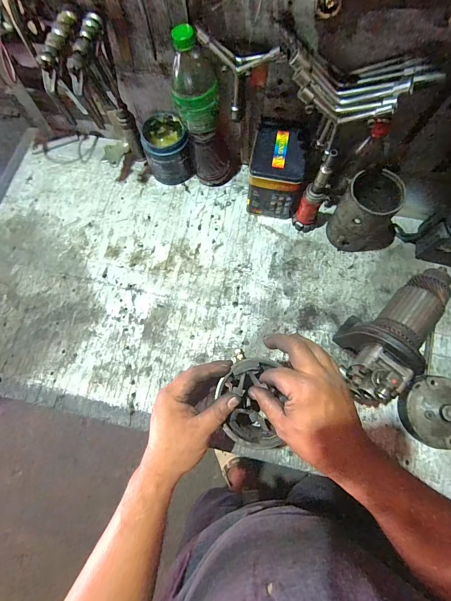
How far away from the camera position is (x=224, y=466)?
4.020ft

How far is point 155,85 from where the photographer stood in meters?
0.553

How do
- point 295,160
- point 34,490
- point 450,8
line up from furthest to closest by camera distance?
point 34,490 → point 295,160 → point 450,8

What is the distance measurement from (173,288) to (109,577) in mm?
416

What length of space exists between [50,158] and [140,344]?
49.3 centimetres

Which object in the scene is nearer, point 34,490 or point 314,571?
point 314,571

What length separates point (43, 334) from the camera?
565mm

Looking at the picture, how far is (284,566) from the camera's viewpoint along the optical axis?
0.292 metres

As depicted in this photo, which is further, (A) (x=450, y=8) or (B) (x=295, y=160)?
(B) (x=295, y=160)

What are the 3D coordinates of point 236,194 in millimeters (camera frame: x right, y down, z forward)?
(25, -228, 651)

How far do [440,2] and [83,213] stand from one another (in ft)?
2.123

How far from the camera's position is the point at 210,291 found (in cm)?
58.8

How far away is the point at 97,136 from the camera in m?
0.709

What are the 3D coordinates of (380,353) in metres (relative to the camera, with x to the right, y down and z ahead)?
(0.223, 0.077, 0.435)

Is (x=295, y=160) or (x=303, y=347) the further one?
(x=295, y=160)

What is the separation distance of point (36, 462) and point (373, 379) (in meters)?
1.445

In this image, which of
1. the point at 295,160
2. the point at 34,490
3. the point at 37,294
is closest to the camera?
the point at 295,160

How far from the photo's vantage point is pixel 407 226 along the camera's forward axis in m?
0.627

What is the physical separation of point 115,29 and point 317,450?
2.096ft

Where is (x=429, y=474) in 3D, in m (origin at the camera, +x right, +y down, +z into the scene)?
(0.332, 0.284, 0.494)

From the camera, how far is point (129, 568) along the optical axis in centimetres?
31.4

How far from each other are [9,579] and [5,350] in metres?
1.186

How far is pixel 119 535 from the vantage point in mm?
321
